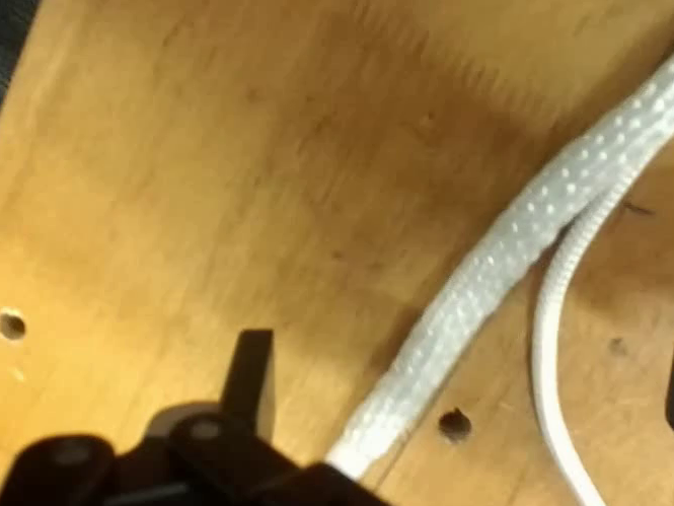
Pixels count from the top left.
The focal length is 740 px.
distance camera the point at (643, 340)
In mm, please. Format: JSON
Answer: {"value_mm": 196}
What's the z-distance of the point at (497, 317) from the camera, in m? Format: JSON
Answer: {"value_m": 0.20}
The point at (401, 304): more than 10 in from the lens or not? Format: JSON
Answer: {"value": false}
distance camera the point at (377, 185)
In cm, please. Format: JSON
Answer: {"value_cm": 19}
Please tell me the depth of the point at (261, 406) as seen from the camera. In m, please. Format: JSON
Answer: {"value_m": 0.13}
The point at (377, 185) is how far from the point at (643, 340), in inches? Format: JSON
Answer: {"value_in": 3}
